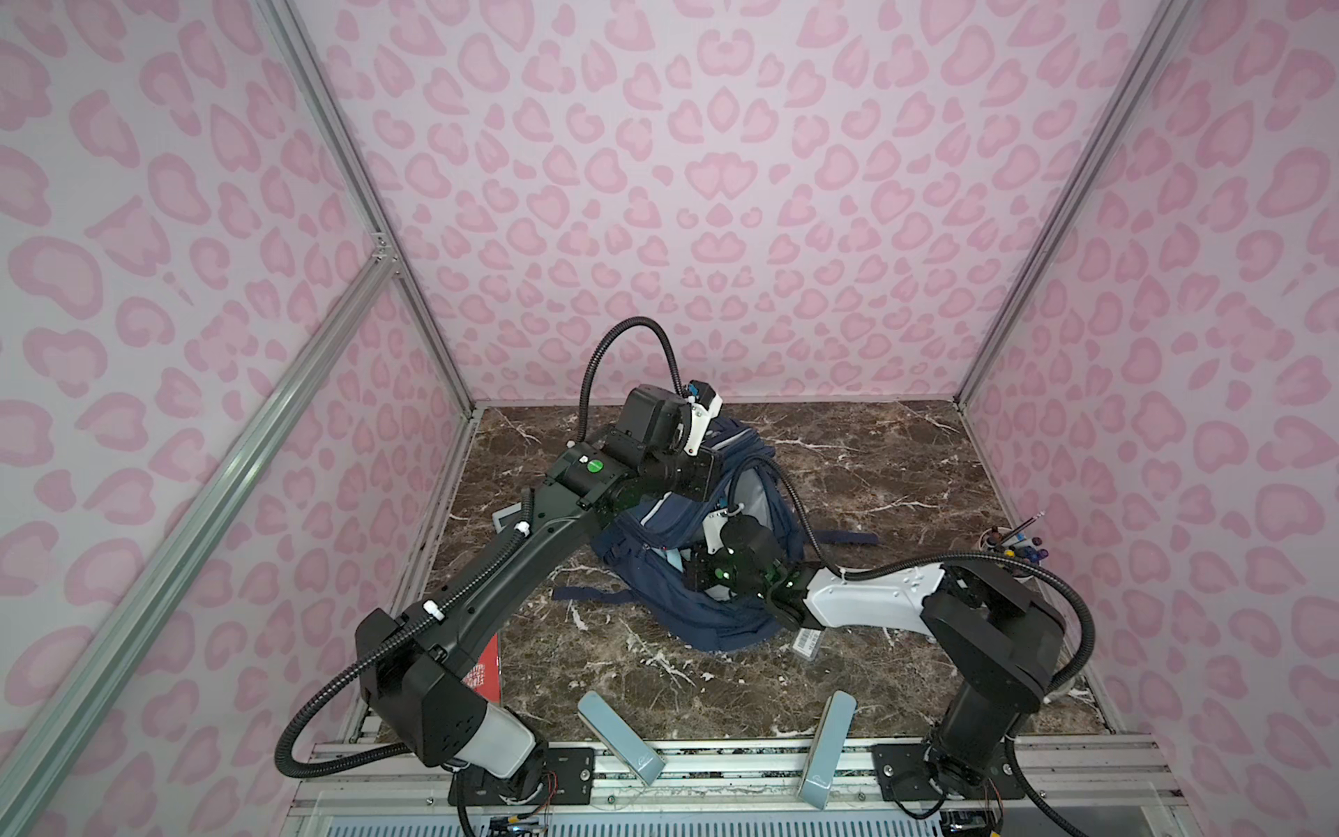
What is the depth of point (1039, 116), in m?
0.82
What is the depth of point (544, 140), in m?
0.84
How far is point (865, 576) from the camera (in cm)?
59.7
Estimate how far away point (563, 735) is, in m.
0.79
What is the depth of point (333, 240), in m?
0.83
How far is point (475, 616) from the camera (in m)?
0.43
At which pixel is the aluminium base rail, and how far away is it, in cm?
(756, 791), 73.6 cm
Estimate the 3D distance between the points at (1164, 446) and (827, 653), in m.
0.59
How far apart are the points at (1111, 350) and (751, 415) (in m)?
0.66
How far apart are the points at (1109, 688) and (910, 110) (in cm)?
99.1
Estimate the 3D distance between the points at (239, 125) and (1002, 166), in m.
1.12
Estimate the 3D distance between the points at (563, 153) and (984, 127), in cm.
68.0
